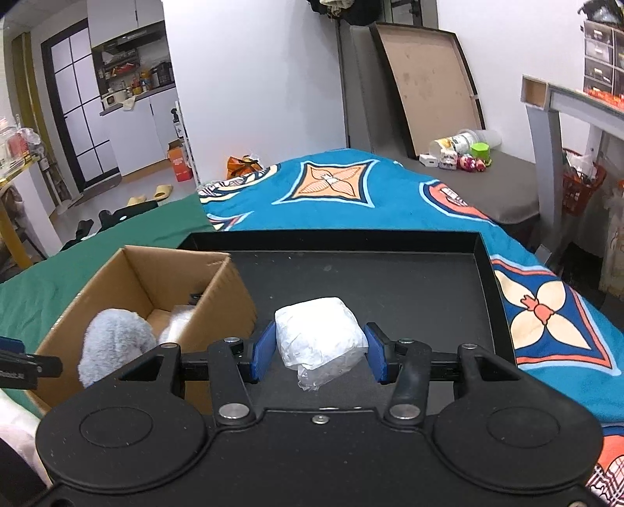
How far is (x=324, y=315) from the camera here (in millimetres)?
125

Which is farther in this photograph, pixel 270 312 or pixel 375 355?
pixel 270 312

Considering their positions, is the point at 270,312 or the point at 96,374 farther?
the point at 270,312

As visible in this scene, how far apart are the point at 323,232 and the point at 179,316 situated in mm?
193

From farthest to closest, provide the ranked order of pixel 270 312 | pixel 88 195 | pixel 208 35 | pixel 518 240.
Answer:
pixel 88 195 → pixel 208 35 → pixel 518 240 → pixel 270 312

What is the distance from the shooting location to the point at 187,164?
1.83 metres

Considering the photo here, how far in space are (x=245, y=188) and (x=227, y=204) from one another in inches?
2.08

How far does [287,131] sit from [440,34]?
3.220 feet

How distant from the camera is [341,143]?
64.48 inches

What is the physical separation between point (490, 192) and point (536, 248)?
206 millimetres

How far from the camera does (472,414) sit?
5.0 cm

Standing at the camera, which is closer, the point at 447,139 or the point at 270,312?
the point at 270,312

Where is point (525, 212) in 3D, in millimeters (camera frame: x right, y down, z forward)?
(385, -84, 441)

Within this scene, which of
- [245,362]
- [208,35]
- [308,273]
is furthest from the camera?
[208,35]

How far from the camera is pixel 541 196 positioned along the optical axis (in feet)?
1.31

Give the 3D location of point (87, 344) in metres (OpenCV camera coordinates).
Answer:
(-0.205, 0.076, 0.185)

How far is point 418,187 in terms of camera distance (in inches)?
18.52

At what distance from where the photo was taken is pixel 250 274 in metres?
0.35

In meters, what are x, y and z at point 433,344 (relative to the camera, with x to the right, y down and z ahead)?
(0.103, 0.079, 0.244)

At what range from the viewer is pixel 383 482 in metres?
0.04

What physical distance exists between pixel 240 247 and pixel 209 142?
3.901ft

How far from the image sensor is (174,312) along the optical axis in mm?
248

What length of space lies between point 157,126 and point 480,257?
2602mm
